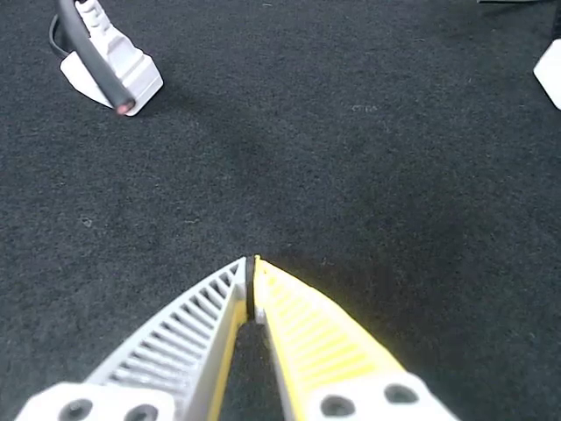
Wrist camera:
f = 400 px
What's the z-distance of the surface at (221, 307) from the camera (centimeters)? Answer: ~10.7 cm
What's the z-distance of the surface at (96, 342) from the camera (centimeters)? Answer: ~14.7 cm
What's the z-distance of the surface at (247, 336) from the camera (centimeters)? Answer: ~13.5 cm
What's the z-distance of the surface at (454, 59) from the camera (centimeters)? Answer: ~22.2 cm
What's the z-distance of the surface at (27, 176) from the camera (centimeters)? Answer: ~19.5 cm
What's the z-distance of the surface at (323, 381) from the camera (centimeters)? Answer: ~8.0 cm
